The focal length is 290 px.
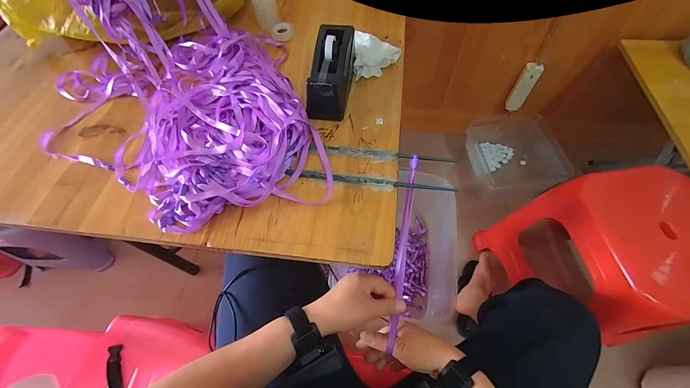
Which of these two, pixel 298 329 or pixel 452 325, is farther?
pixel 452 325

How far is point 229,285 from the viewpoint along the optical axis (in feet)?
1.729

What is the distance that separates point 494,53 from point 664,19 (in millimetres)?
454

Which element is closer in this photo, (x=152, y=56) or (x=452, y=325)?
(x=152, y=56)

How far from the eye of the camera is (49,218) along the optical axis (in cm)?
39.2

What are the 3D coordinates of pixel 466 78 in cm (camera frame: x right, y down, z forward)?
(46.2, -44.1, 110.1)

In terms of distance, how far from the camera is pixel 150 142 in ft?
1.432

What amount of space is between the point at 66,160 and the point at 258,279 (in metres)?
0.348

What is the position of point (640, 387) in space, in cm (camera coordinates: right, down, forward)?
(88.0, 57.6, 86.3)

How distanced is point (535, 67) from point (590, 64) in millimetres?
191

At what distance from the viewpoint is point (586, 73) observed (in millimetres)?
1039

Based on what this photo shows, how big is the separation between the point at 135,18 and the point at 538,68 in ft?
3.808

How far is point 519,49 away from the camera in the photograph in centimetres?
98.6

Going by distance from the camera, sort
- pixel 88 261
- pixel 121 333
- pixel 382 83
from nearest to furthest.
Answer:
pixel 382 83
pixel 121 333
pixel 88 261

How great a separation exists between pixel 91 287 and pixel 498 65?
1.751 metres

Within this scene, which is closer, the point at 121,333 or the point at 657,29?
the point at 121,333

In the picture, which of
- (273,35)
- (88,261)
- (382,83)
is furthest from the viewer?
(88,261)

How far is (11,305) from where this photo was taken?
3.656 feet

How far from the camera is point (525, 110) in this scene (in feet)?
3.837

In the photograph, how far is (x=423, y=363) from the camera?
1.301 feet

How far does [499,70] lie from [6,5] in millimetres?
1264

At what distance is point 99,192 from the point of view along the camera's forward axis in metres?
0.413

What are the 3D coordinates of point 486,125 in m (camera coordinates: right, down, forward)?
(0.586, -0.285, 1.199)
